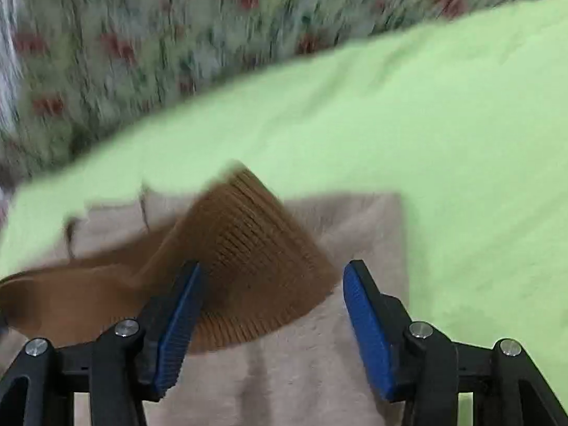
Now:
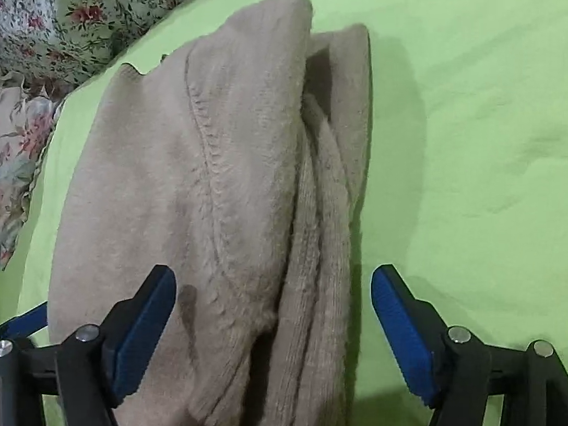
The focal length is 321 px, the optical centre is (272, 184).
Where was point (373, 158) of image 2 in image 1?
hidden
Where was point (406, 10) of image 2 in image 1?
[437, 173]
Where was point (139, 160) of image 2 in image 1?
hidden
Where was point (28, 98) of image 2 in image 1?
out of view
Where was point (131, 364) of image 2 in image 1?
on the gripper
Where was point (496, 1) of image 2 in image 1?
[526, 165]
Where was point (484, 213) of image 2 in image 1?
hidden
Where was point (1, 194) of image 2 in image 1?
out of view
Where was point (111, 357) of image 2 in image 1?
on the gripper
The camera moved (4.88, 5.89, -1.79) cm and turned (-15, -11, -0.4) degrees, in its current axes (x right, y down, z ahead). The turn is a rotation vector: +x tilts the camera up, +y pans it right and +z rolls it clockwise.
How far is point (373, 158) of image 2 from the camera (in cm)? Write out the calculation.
Same point in image 1: hidden, so can't triangulate
Estimated depth ≈ 14.8 cm
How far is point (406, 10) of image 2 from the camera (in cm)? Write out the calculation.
Same point in image 1: (437, 173)
Lens distortion: too large to triangulate
Estimated depth ≈ 16.5 cm
